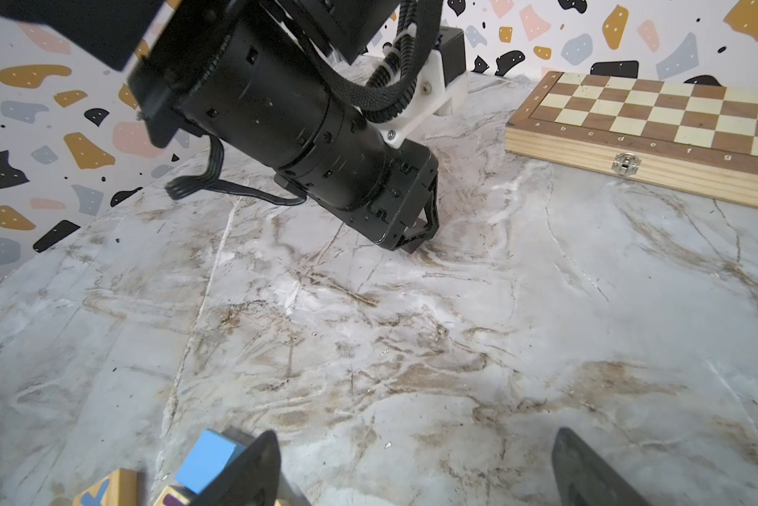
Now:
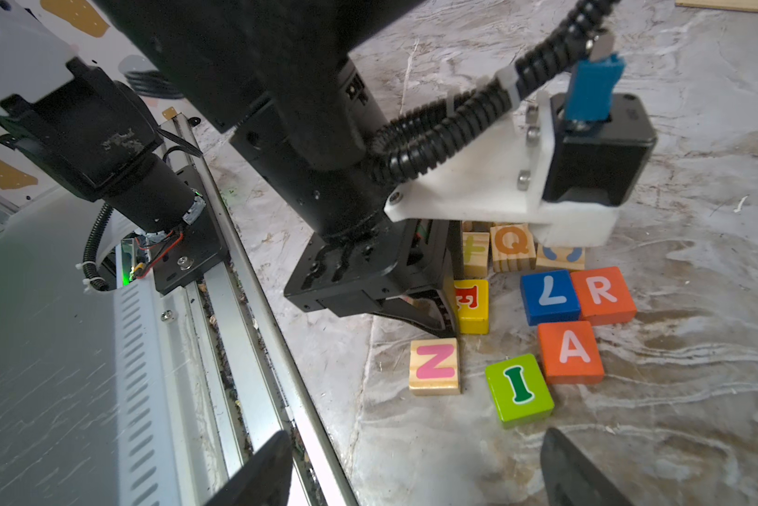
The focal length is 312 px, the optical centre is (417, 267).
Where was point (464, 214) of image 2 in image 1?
moved
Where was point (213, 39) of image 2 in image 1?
moved
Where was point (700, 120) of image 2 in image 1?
[533, 339]
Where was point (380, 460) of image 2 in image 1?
out of view
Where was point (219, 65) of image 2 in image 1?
moved
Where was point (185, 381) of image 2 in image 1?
out of view
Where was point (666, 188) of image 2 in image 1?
[497, 479]
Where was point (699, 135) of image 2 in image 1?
[532, 367]
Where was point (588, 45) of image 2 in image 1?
moved
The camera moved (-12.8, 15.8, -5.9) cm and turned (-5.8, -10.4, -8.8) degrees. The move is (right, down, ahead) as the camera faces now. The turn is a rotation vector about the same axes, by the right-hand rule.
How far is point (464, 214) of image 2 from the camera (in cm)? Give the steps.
In image 1: it moved, so can't triangulate
Depth by eye ≈ 11.9 cm
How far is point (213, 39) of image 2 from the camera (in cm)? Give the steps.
In image 1: it moved, so can't triangulate
Depth by eye ≈ 8.8 cm
